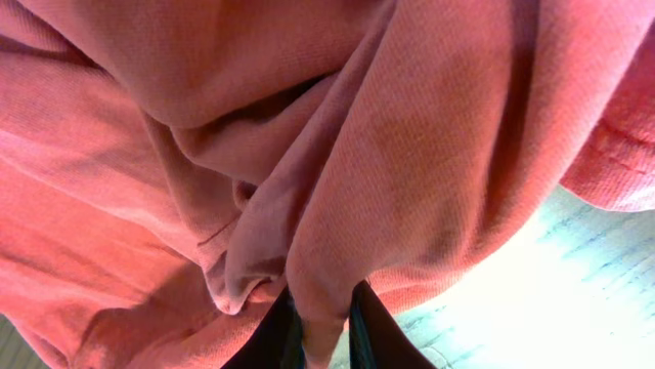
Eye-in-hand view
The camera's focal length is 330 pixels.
What's the distance from my viewpoint to point (101,126), in cm? Roughly is fine.
10
Does point (378,330) or point (546,254) sit farther from the camera?
point (546,254)
Point (477,67) — depth, in cm? Roughly is fine.
7
